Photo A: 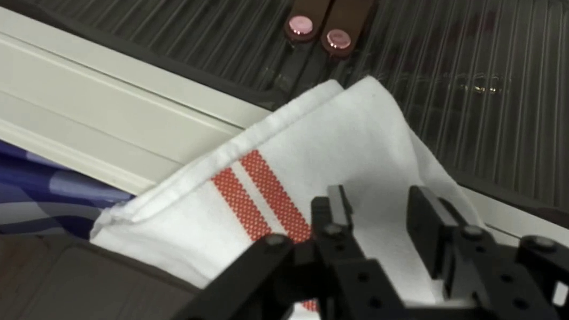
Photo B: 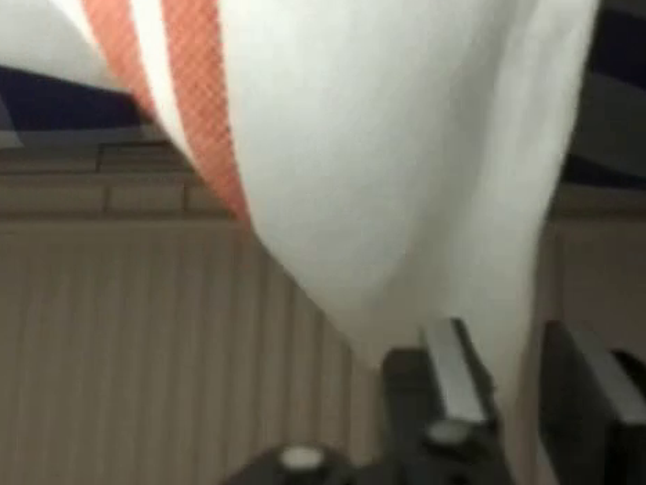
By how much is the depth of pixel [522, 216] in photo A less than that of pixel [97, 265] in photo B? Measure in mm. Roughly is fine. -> 224 mm
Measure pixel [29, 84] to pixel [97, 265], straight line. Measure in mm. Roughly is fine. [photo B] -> 106 mm
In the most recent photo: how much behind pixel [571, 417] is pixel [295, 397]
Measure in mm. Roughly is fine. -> 253 mm
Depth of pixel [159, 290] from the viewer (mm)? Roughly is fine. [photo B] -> 420 mm
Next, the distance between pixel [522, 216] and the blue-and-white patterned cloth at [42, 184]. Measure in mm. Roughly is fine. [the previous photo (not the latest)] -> 262 mm
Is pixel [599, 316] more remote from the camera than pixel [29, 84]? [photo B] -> yes
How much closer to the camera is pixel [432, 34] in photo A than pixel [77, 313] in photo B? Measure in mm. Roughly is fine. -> 160 mm
